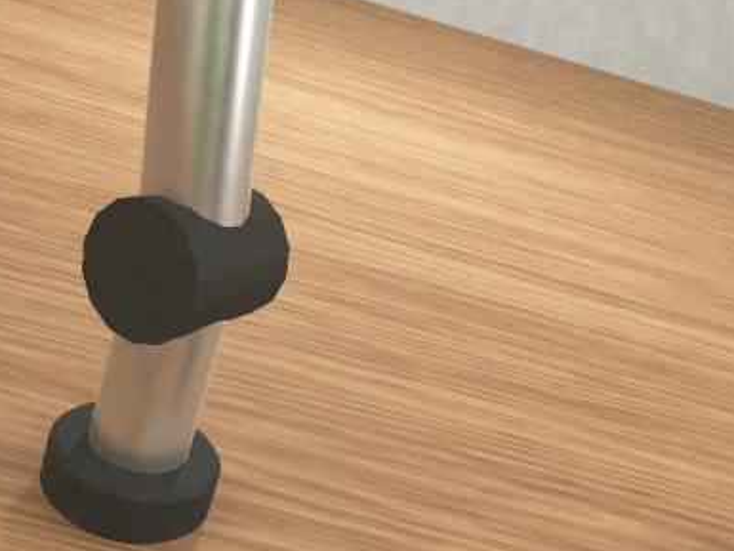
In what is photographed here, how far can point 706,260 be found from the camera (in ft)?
5.18

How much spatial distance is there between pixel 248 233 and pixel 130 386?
0.10m

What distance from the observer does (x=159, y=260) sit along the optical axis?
1.788ft

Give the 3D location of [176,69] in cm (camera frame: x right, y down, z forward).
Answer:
(-9.4, -10.2, 53.6)

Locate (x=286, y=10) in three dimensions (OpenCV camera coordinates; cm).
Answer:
(-18.8, -62.1, 256.1)

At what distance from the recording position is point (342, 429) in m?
0.80

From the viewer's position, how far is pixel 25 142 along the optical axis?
115.6cm

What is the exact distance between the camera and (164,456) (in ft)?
1.99

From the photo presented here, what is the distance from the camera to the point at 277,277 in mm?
602

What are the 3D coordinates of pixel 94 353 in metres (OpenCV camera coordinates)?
(-0.197, 0.057, 0.783)

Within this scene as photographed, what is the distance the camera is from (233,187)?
1.835 ft

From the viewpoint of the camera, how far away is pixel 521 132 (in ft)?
6.69

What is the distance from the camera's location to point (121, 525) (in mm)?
591
